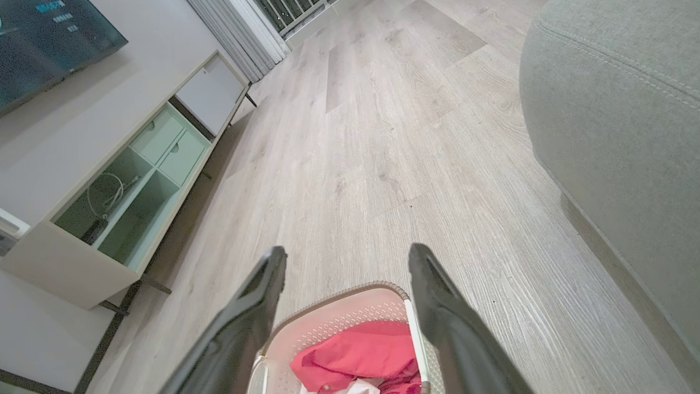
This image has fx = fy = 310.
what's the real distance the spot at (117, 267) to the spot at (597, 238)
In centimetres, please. Approximately 140.0 cm.
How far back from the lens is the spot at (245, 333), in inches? Approximately 3.1 in.
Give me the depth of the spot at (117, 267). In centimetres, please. About 110.2 cm from the camera.
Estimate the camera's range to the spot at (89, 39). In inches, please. Its depth is about 61.7 in.
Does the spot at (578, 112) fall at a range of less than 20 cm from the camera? no
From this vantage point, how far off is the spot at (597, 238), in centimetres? The camera is 50.9 cm from the spot at (597, 238).
